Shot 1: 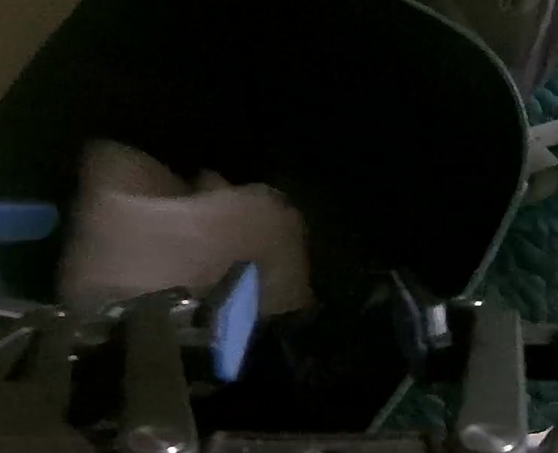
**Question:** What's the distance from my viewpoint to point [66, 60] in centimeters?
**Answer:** 26.3 cm.

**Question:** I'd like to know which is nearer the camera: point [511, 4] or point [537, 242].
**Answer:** Point [511, 4].

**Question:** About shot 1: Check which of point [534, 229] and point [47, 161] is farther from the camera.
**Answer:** Point [534, 229].

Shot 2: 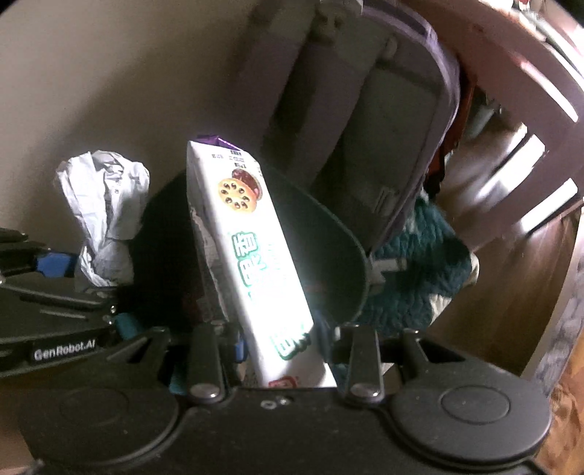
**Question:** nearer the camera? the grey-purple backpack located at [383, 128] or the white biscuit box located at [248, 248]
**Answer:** The white biscuit box.

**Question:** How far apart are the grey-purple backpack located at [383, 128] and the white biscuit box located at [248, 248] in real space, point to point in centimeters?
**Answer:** 22.4 cm.

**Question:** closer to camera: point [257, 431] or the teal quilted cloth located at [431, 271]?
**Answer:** Point [257, 431].

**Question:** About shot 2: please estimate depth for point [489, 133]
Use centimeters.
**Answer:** 108.2 cm.

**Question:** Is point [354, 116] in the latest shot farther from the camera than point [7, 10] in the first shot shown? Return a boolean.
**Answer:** False

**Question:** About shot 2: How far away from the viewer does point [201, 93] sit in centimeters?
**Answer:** 37.6 cm.

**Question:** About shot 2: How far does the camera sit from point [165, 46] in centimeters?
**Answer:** 26.9 cm.

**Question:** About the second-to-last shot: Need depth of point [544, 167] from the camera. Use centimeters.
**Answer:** 44.2 cm.

